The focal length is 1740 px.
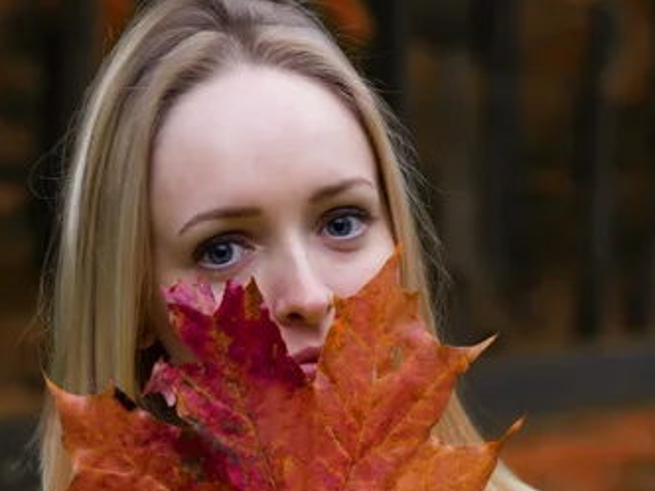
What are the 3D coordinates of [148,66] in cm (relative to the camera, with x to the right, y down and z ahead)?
(-20, -20, 193)

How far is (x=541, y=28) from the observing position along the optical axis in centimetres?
1391

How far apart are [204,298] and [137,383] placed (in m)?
0.54

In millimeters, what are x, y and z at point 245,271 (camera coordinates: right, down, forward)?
(-80, 25, 1707)

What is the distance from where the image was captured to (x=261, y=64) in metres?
1.89

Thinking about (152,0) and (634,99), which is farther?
(634,99)

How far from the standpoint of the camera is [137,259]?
1816mm

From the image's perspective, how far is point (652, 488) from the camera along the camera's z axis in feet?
24.8

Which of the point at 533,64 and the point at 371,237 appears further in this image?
the point at 533,64

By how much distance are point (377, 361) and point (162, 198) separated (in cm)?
50

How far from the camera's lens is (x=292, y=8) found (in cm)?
216

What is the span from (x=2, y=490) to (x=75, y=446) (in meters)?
5.04

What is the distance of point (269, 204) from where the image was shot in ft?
5.59

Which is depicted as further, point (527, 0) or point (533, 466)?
point (527, 0)

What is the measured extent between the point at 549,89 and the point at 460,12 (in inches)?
251

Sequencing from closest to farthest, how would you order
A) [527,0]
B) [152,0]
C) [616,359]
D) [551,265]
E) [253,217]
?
[253,217] < [152,0] < [616,359] < [527,0] < [551,265]

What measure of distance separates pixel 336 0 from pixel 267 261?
22.6 feet

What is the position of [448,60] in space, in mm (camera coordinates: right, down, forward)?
(580, -887, 8357)

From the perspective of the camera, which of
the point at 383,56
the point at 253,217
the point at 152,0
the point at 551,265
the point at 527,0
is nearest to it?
the point at 253,217

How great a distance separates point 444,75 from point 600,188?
2.17m

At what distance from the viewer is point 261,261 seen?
5.59 ft

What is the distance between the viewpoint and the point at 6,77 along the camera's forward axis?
11.1 m

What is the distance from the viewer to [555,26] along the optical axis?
13925 millimetres
